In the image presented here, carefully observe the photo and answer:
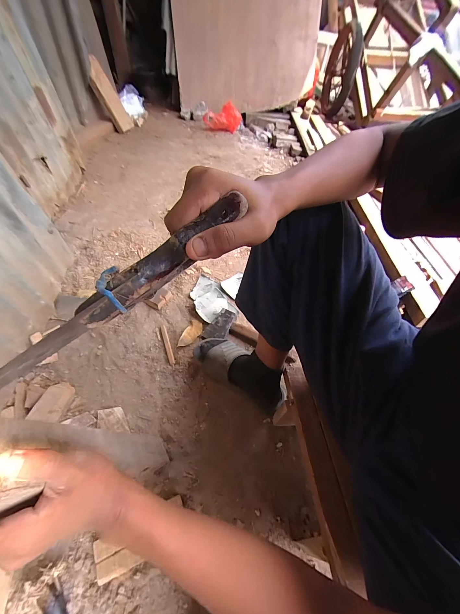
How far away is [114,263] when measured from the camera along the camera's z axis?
92.8 cm

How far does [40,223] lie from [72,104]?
85.6 cm

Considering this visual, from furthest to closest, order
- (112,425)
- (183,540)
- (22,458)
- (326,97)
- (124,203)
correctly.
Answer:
1. (326,97)
2. (124,203)
3. (112,425)
4. (183,540)
5. (22,458)

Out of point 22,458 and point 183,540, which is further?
point 183,540

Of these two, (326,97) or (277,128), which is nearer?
(277,128)

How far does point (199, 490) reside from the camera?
1.672 feet

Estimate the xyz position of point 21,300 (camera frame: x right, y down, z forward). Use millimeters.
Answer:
(-550, -17, 654)

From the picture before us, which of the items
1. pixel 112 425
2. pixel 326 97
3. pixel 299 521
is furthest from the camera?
pixel 326 97

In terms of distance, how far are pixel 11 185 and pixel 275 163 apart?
1253 mm

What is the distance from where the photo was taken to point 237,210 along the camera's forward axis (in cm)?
18.0

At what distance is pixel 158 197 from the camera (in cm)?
118.7

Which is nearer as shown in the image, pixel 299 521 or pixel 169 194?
pixel 299 521

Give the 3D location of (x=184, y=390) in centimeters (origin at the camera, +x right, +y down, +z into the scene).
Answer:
(-12.0, 21.7, 64.8)

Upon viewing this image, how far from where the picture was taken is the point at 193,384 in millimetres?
653

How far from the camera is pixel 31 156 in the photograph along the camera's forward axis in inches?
37.74

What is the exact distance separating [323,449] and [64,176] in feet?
4.72

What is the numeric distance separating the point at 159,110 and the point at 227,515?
98.39 inches

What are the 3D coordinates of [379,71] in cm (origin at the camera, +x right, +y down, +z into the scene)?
(88.4, -139.0, 146.7)

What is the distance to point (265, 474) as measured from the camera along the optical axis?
527mm

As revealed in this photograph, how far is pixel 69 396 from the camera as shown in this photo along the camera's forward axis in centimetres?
61.2

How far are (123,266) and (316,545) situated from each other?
3.023ft

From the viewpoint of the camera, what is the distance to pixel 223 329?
0.74 m

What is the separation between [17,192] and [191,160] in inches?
43.12
